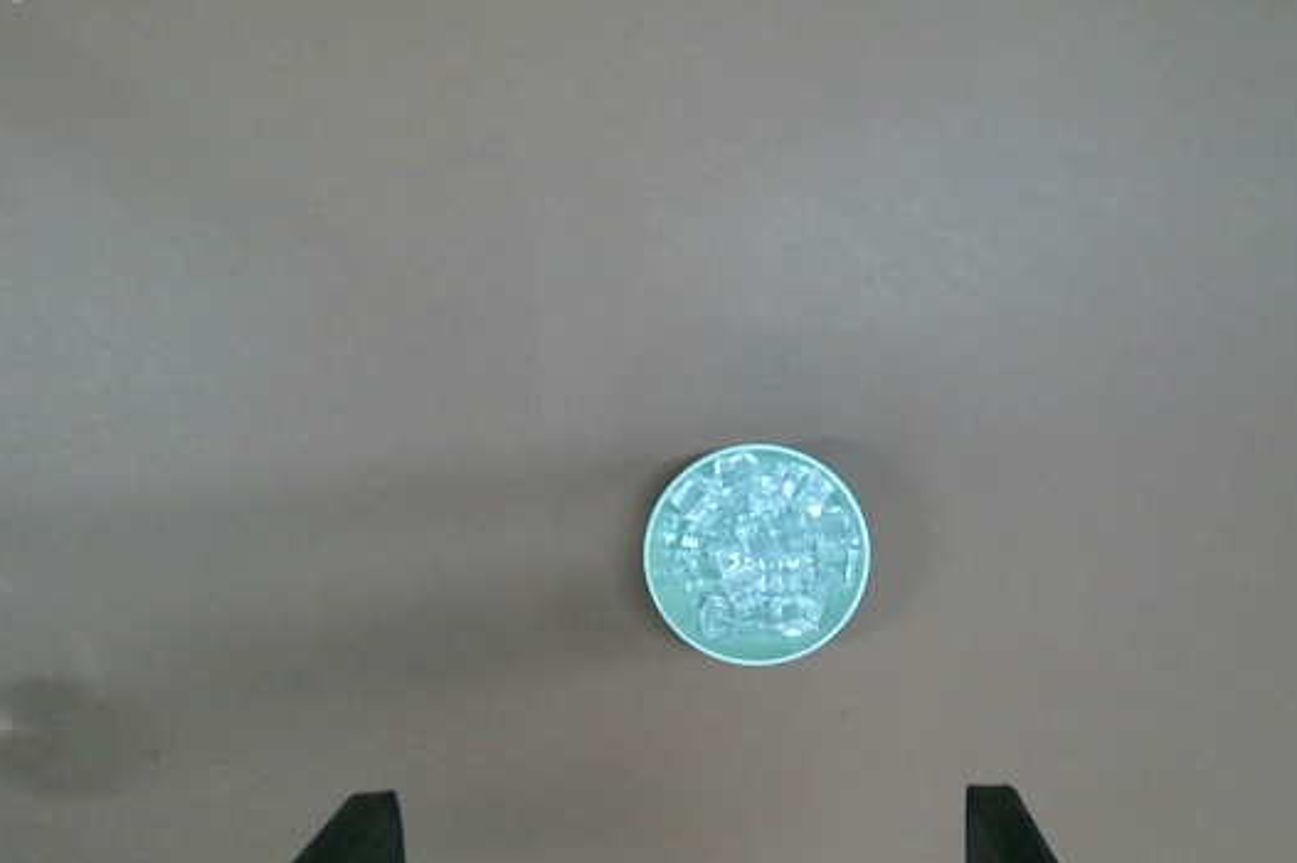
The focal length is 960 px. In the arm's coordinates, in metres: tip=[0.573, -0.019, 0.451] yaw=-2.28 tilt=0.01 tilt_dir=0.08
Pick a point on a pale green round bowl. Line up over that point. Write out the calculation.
Pale green round bowl: at (773, 649)
Going straight down, the gripper lands at: (729, 484)
Error right in the image: about 0.026 m
Error up in the image: about -0.102 m
Image right, in the arm's axes = (cos(yaw), sin(yaw)) = (cos(-2.28), sin(-2.28)) = (-0.651, -0.759)
Image up, in the arm's axes = (-sin(yaw), cos(yaw)) = (0.759, -0.651)
Move = error right * image right + error up * image up = 0.026 * (-0.651, -0.759) + (-0.102) * (0.759, -0.651) = (-0.094, 0.047) m
Goal = tip + move = (0.573, -0.019) + (-0.094, 0.047) = (0.479, 0.028) m
Length of the move = sqrt((-0.094)^2 + 0.047^2) = 0.105 m
Lined up before the move (within 0.02 m)? 0.105 >= 0.02, so no
